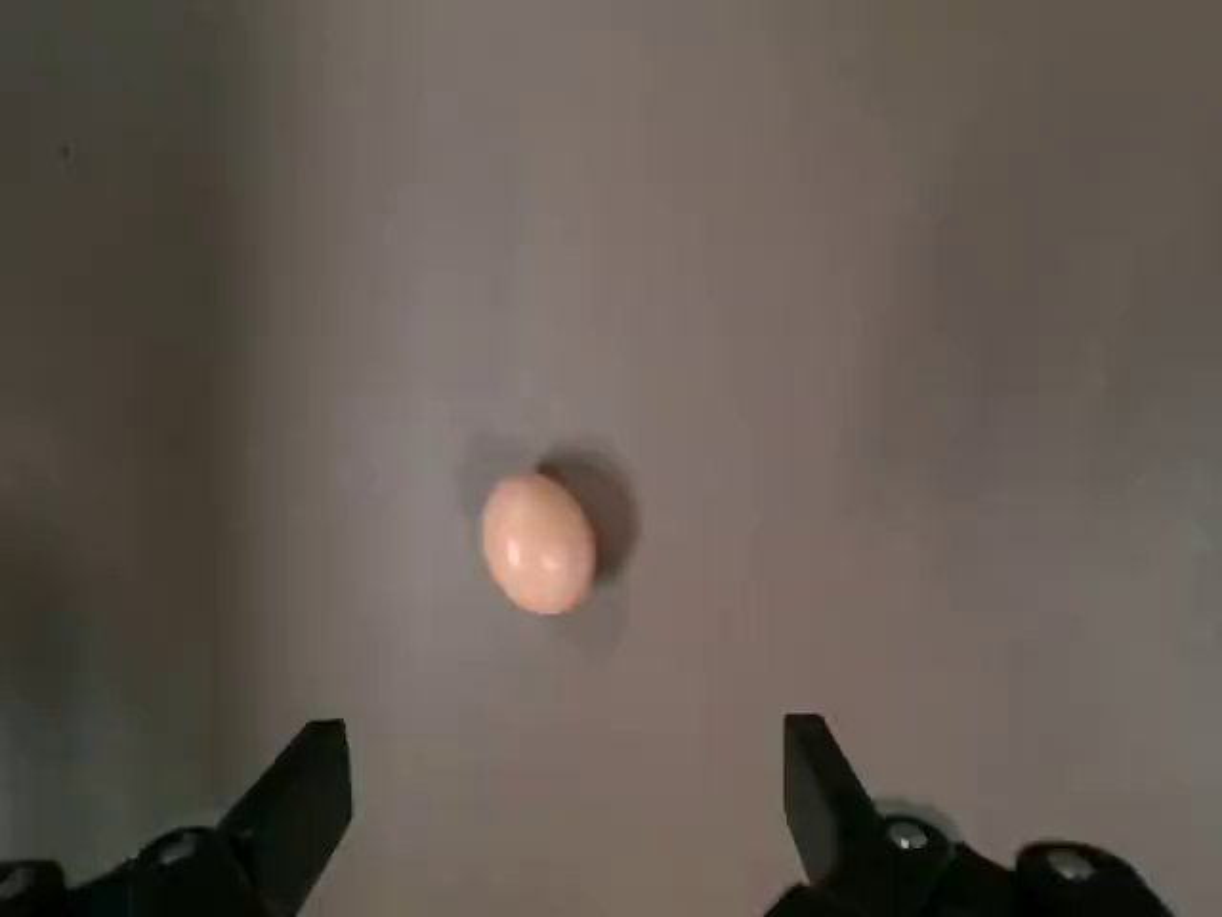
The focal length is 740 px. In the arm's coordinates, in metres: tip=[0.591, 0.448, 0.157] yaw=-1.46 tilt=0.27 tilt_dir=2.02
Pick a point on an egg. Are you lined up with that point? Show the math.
Egg: pixel (537, 530)
Spot straight below the gripper: (687, 523)
Error right in the picture ≈ -0.051 m
Error up in the picture ≈ 0.005 m
Picture right, in the arm's axes = (cos(yaw), sin(yaw)) = (cos(-1.46), sin(-1.46)) = (0.111, -0.994)
Picture up, in the arm's axes = (-sin(yaw), cos(yaw)) = (0.994, 0.111)
Move = error right × picture right + error up × picture up = -0.051 × (0.111, -0.994) + 0.005 × (0.994, 0.111) = (-0.001, 0.051) m
Goal = tip + move = (0.591, 0.448) + (-0.001, 0.051) = (0.590, 0.499) m
Distance to move = √((-0.001)² + 0.051²) = 0.051 m
Lined up (within 0.02 m)? 0.051 ≥ 0.02, so no
